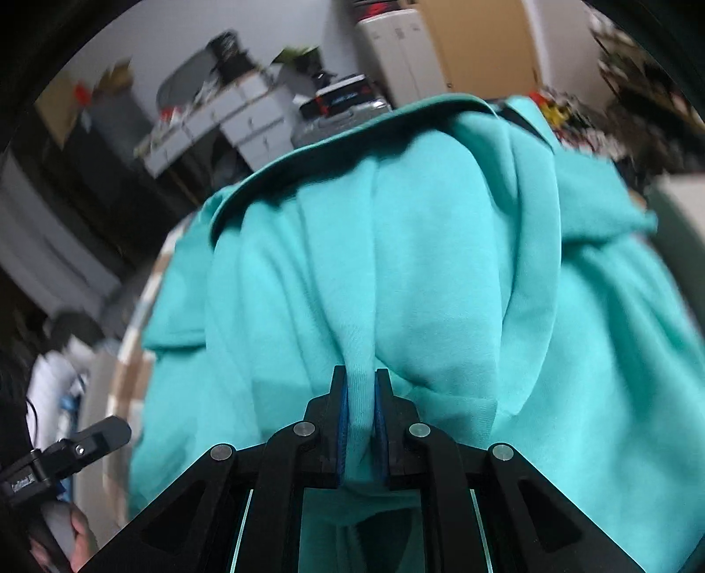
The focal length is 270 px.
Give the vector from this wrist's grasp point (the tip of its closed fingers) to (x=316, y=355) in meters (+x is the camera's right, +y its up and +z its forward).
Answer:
(-0.024, 0.011, 0.008)

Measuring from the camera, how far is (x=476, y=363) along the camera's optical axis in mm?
111

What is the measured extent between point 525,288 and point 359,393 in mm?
112

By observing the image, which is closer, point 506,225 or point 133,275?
point 506,225

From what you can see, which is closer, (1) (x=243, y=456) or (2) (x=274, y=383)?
(1) (x=243, y=456)

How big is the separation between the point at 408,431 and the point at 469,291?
0.076 meters

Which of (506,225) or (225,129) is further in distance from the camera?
(225,129)

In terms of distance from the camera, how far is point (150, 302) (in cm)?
36.0

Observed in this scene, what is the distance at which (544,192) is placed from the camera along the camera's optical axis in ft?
0.434

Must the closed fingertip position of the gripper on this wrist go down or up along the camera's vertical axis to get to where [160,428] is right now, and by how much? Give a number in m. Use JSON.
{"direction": "down", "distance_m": 0.080}

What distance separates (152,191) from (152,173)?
0.147 metres

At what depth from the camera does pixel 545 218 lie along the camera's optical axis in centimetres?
13.3

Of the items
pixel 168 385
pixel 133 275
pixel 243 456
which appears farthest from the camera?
pixel 133 275

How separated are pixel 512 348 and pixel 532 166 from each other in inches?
4.68

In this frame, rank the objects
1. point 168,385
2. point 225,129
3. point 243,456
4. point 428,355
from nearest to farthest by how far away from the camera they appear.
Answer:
point 243,456
point 428,355
point 168,385
point 225,129

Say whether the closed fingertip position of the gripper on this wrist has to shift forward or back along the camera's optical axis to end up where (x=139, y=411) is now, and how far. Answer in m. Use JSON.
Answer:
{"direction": "forward", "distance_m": 0.103}

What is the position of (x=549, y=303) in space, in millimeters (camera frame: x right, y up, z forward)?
(111, 2, 132)

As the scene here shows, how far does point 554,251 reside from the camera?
13.2cm

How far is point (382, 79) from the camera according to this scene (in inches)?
37.87

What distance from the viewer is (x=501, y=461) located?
6.1cm

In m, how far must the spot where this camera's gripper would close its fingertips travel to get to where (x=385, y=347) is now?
0.020

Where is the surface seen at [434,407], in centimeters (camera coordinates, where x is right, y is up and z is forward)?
(3.3, -4.5, 11.2)

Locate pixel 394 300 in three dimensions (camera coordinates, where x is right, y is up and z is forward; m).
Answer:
(0.017, 0.003, 0.137)

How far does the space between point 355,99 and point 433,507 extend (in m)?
1.218

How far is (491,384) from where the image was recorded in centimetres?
10.8

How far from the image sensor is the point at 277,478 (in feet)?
0.185

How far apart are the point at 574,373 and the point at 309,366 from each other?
0.497ft
